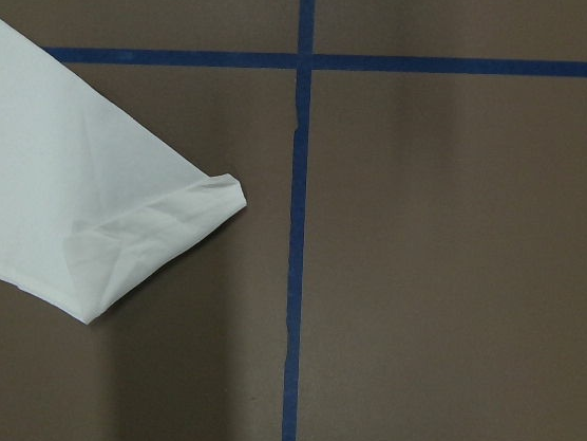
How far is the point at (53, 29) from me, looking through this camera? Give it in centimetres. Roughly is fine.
33 centimetres
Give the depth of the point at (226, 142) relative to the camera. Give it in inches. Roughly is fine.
13 inches
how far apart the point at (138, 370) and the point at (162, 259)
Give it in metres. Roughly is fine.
0.08 metres
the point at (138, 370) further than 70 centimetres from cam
no
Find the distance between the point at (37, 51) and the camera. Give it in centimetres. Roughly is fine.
33 centimetres
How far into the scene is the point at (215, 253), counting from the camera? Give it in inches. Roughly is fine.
13 inches
